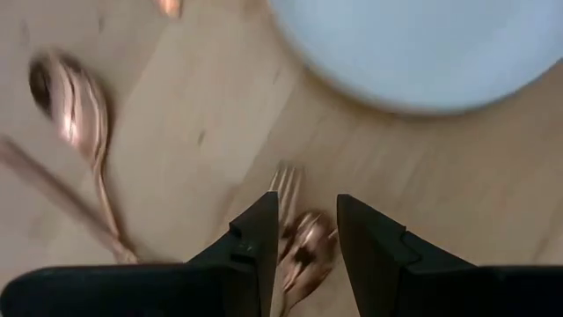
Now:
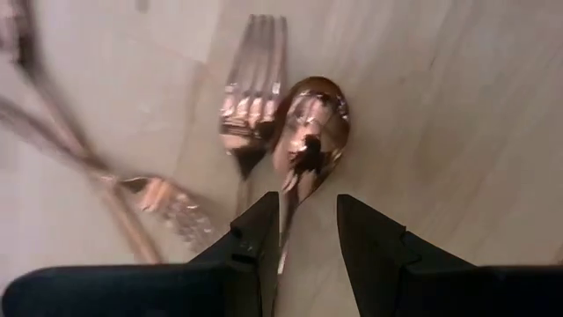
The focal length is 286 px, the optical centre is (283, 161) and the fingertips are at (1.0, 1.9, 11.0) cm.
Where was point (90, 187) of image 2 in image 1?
[112, 262]
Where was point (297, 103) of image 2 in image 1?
[305, 221]
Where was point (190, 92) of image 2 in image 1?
[222, 203]
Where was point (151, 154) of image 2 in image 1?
[175, 244]
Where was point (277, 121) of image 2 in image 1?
[293, 229]
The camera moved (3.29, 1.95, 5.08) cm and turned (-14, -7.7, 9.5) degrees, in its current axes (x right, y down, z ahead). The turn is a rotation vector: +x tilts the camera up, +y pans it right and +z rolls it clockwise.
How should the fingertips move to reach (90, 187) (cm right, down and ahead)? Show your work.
Same point in image 1: (112, 262)
Lens distortion: small
With the camera's turn undone = (112, 262) rotated by (14, 7.7, -9.5) degrees = (180, 205)
Shift in x = 180 - 90 = 90 px
Pixels from centre = 180 - 283 = -103 px
Depth = (focal length * move right - pixels from centre * move ahead) / shift = (286 * 3.29 - (-103) * 5.08) / 90 = (940.94 - (-523.24)) / 90 = 1464.18 / 90 = 16.3 cm
Right of the camera: about -11.2 cm
Down from the camera: about 1.5 cm
From the fingertips = (right, down, depth) - fingertips = (-11.2, 1.5, 16.3) - (1.0, 1.9, 11.0) = (-12.2, -0.4, 5.3) cm
Would the fingertips close on that exact spot? no
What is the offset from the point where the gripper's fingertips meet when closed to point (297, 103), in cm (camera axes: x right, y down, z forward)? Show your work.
Same point in image 1: (305, 221)
Lens distortion: small
With the camera's turn undone = (305, 221) rotated by (14, 7.7, -9.5) degrees = (347, 143)
Shift in x = 347 - 297 = 50 px
Pixels from centre = 347 - 283 = 64 px
Depth = (focal length * move right - pixels from centre * move ahead) / shift = (286 * 3.29 - 64 * 5.08) / 50 = (940.94 - 325.12) / 50 = 615.82 / 50 = 12.3 cm
Right of the camera = (x - centre x) * depth / focal length = (297 - 283) * 12.3 / 286 = 0.6 cm
Down from the camera = (y - centre y) * depth / focal length = (103 - 161) * 12.3 / 286 = -2.5 cm
From the fingertips = (right, down, depth) - fingertips = (0.6, -2.5, 12.3) - (1.0, 1.9, 11.0) = (-0.4, -4.4, 1.3) cm
Would the fingertips close on that exact spot? no
